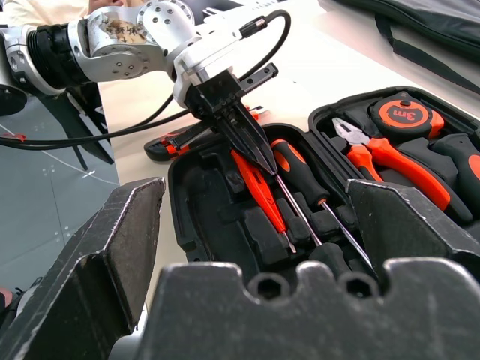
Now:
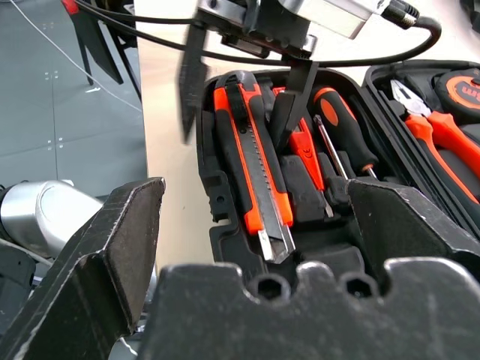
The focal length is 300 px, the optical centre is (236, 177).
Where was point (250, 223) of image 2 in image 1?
hidden
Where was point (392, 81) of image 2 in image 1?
[333, 119]
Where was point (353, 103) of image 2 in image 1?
[303, 147]
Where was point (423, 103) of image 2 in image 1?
[362, 132]
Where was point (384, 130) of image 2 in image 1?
[329, 166]
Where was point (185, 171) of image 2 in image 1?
[168, 242]
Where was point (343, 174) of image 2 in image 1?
[300, 214]
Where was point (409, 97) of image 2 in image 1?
[350, 130]
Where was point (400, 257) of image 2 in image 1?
on the gripper
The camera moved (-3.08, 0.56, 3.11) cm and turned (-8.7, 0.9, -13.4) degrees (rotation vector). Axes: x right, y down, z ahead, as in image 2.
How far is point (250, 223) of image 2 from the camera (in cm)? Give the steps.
Match in image 1: hidden, so can't triangulate
Estimated depth ≈ 17.8 cm
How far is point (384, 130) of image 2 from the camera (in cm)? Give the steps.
Match in image 1: (329, 166)
Lens distortion: small
With the camera's turn undone = (329, 166) rotated by (8.7, -0.9, 13.4) degrees = (330, 142)
Shift in x = 330 - 384 = -54 px
Pixels from centre = 330 - 236 = 94 px
Depth = (focal length · move right - pixels from centre · move ahead) / shift = (300 · (-3.08) - 94 · 3.11) / (-54) = (-924 - 292.34) / (-54) = -1216.34 / (-54) = 22.5 cm
